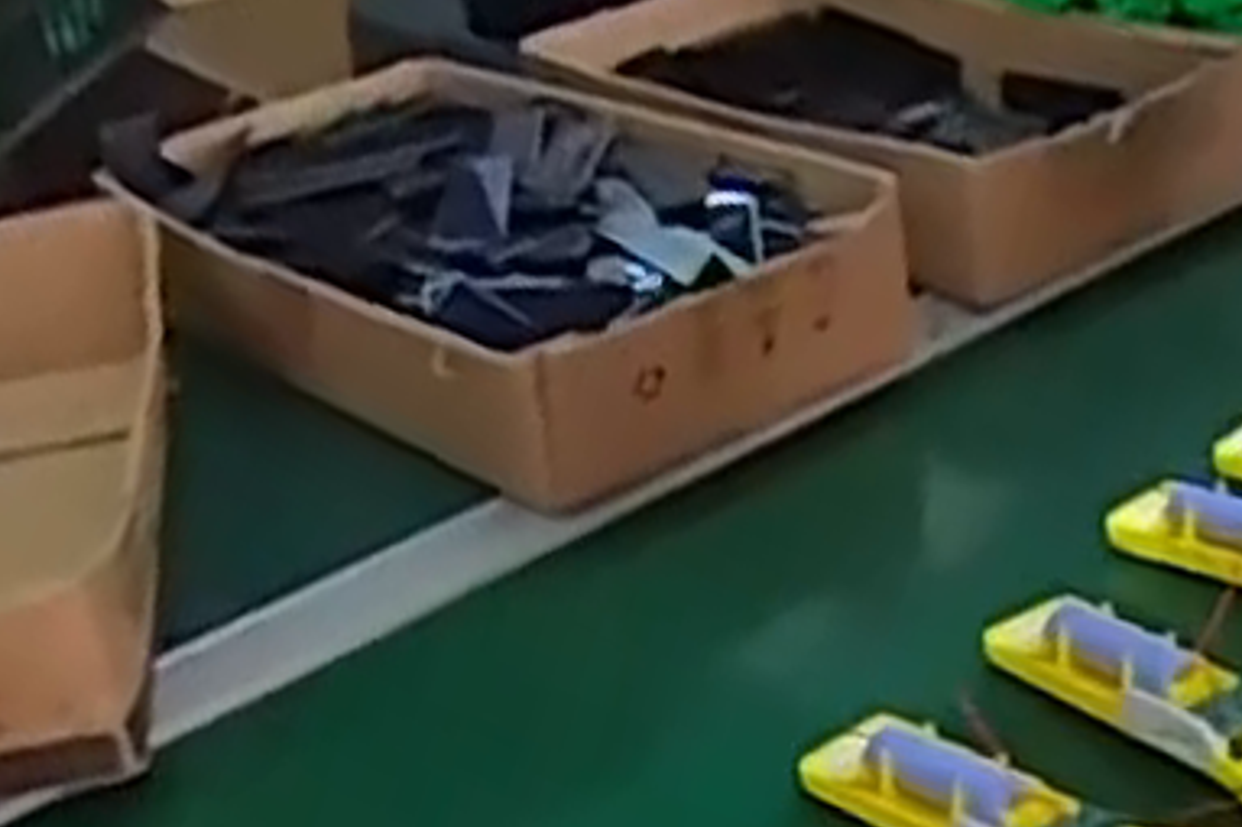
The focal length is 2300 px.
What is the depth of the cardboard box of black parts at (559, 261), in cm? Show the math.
Edges: (109, 151), (909, 350)
Real span: about 39.5 cm
Span in pixels = sqrt((909 - 109)^2 + (350 - 151)^2) = 824 px
Depth = focal length * real span / span in pixels = 2300 * 39.5 / 824 = 110.3 cm
